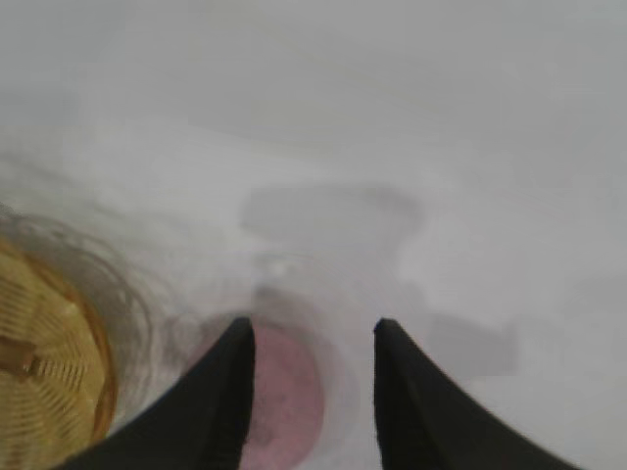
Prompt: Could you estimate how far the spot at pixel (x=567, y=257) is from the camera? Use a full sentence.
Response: The camera sees the spot at pixel (x=567, y=257) at a depth of 21.8 centimetres.

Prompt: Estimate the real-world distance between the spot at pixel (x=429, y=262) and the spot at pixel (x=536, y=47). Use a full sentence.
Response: Measured point to point, the spot at pixel (x=429, y=262) and the spot at pixel (x=536, y=47) are 10.8 centimetres apart.

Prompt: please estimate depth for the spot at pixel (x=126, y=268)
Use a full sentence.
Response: Looking through the camera, the spot at pixel (x=126, y=268) is about 22.5 centimetres away.

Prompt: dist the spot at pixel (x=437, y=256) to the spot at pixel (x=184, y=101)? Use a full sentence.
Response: The straight-line distance between the spot at pixel (x=437, y=256) and the spot at pixel (x=184, y=101) is 13.4 centimetres.

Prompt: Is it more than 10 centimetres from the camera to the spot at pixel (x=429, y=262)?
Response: yes

